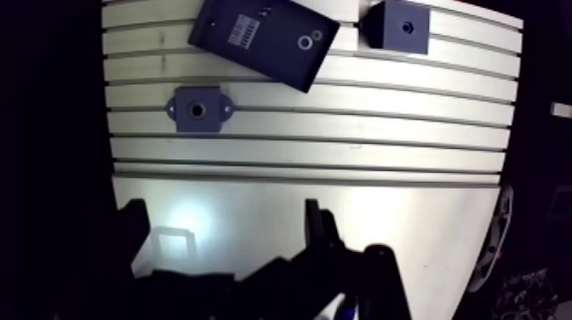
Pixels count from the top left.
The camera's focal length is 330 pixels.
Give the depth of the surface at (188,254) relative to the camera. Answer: 63.8 centimeters
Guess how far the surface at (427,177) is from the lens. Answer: 58.5 centimeters
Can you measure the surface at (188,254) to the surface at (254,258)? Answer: 13.8 centimeters
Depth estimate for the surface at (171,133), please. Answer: 56.2 centimeters
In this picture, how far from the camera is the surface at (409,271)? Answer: 65.0 centimeters
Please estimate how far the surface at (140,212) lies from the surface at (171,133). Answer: 43.1 centimeters
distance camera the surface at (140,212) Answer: 15.8 centimeters
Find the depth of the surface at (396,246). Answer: 62.6 centimeters
